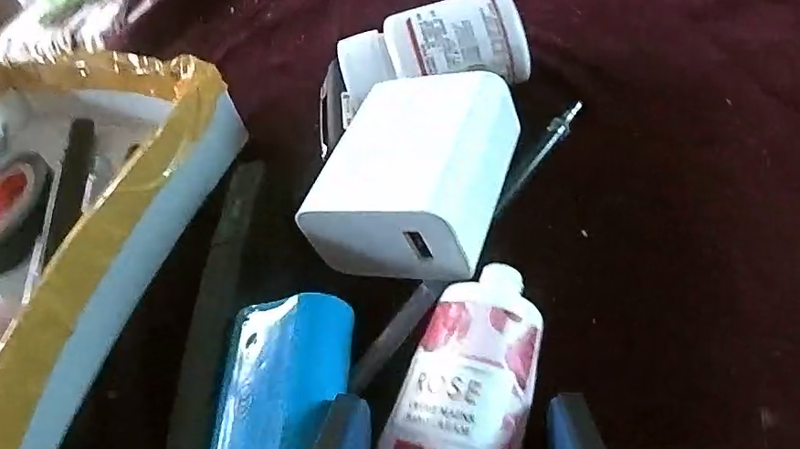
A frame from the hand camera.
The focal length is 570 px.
Would the white charger @ (404, 199) make it through a 12 centimetres-wide passage? Reply YES or NO.
=> YES
Next, the distance between the white charger @ (404, 199) and the rose hand-cream tube @ (449, 442). Give it in centimetres. Tell me briefly.
=> Looks like 5.6 centimetres.
